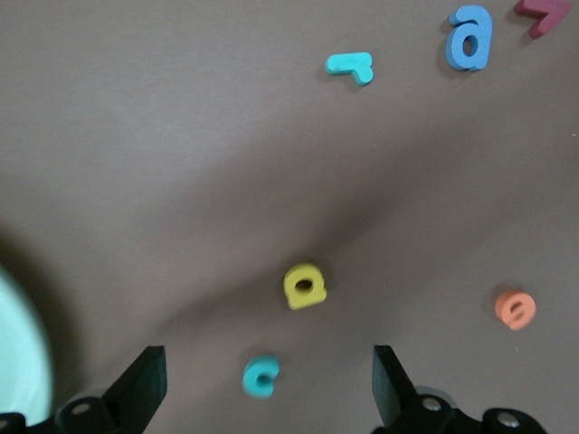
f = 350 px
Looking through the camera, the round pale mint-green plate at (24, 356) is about 0.189m away.
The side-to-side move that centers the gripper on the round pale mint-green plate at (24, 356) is 0.135m left.
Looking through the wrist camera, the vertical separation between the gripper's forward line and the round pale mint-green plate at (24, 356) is 0.014m down.
